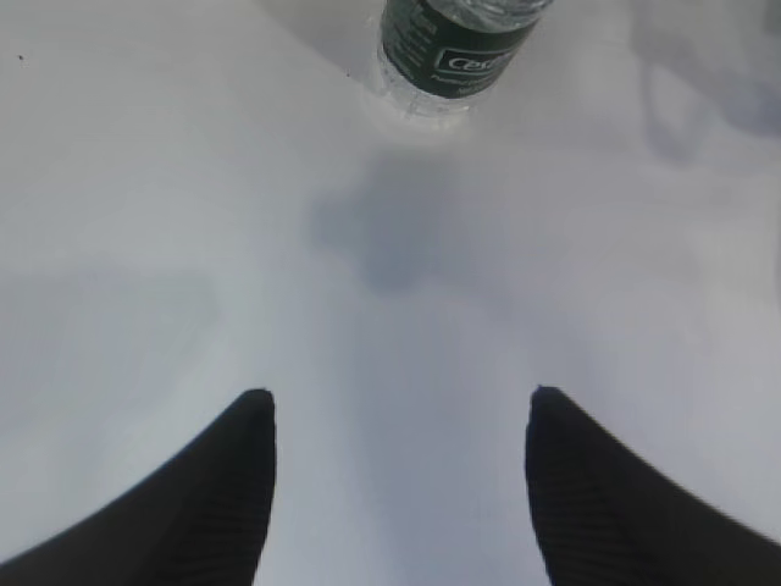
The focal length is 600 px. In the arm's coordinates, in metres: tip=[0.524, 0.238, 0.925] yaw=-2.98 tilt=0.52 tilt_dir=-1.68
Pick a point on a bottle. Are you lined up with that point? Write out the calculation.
Bottle: at (452, 49)
Where the gripper would land: (349, 392)
Offset right in the picture: about 0.027 m
Offset up in the picture: about 0.114 m
Picture right, in the arm's axes = (cos(yaw), sin(yaw)) = (cos(-2.98), sin(-2.98)) = (-0.987, -0.161)
Picture up, in the arm's axes = (-sin(yaw), cos(yaw)) = (0.161, -0.987)
Move = offset right * picture right + offset up * picture up = 0.027 * (-0.987, -0.161) + 0.114 * (0.161, -0.987) = (-0.008, -0.117) m
Target = tip + move = (0.524, 0.238) + (-0.008, -0.117) = (0.516, 0.121) m
Length of the move = sqrt((-0.008)^2 + (-0.117)^2) = 0.117 m
Lined up (within 0.02 m)? 0.117 >= 0.02, so no
